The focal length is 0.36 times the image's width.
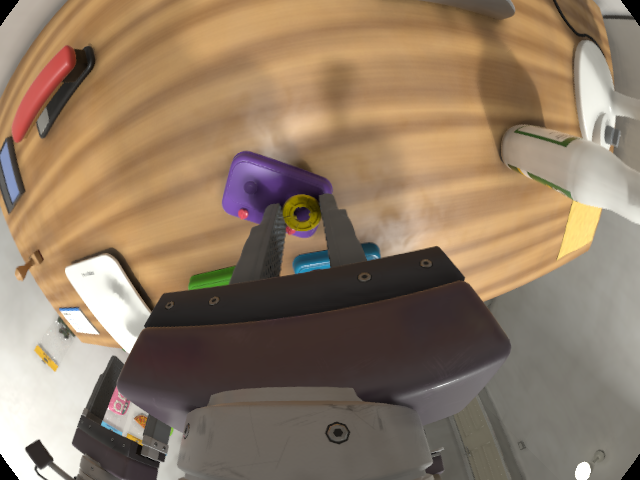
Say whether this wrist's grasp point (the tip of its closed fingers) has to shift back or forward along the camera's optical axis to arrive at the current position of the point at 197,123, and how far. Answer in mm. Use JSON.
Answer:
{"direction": "back", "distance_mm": 19}

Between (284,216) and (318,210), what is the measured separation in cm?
2.7

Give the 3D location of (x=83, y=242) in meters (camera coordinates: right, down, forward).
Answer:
(-0.338, 0.004, 0.207)

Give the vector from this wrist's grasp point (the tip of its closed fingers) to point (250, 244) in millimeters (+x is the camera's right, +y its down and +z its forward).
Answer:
(-24, 24, -59)

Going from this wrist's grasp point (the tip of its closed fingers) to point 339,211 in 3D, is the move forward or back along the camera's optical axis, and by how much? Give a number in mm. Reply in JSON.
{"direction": "back", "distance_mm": 43}

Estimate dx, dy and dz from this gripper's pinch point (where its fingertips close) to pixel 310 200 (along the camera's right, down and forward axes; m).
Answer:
(0.007, -0.008, -0.010)

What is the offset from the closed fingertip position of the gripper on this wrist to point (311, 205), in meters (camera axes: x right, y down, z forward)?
(0.008, -0.005, -0.007)

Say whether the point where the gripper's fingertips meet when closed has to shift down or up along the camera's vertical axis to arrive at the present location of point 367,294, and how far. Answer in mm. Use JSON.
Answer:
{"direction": "down", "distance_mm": 37}

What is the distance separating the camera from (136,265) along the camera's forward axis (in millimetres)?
232

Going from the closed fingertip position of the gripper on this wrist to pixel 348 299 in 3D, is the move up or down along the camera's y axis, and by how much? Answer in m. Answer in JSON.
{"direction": "down", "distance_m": 0.038}

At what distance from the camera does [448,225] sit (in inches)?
9.14

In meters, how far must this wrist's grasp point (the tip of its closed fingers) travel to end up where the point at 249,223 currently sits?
0.063

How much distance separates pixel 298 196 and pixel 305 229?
0.028m

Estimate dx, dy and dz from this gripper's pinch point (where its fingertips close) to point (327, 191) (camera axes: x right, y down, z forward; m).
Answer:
(0.021, -0.019, 0.006)

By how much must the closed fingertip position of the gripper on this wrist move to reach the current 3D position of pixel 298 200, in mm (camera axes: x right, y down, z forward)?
(-2, -8, -9)

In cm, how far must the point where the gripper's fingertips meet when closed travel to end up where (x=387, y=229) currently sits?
9.6

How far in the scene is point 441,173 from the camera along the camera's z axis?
0.663ft

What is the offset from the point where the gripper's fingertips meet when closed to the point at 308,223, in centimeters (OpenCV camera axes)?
(0.5, 0.9, 0.1)

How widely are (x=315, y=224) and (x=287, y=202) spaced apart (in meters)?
0.029

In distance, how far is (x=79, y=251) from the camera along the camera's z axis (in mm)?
213
